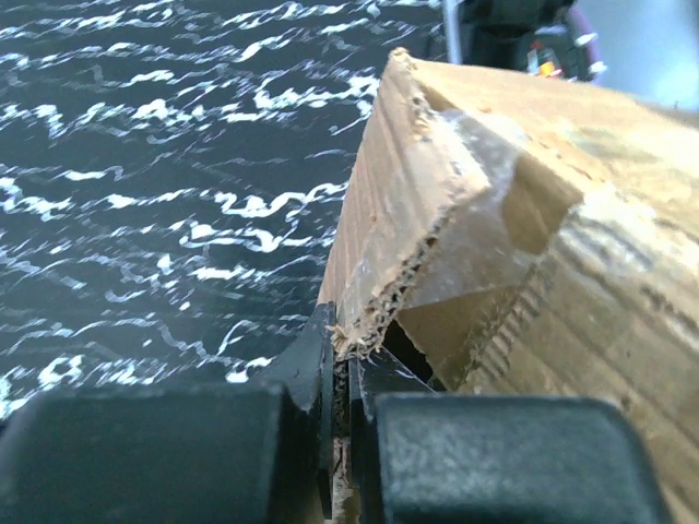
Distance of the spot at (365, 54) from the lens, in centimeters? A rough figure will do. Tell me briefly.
The spot at (365, 54) appears at a camera distance of 50cm.
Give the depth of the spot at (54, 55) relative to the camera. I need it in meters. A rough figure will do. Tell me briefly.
The spot at (54, 55) sits 0.57m from the camera.
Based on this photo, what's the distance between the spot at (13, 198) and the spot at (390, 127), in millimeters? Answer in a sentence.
In the real scene, the spot at (13, 198) and the spot at (390, 127) are separated by 551mm, point to point.
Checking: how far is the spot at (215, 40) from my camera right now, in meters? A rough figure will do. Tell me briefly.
The spot at (215, 40) lies at roughly 0.54m from the camera.
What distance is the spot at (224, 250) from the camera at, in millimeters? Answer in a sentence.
The distance between the lens and the spot at (224, 250) is 430mm.
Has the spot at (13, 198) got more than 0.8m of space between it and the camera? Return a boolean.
False
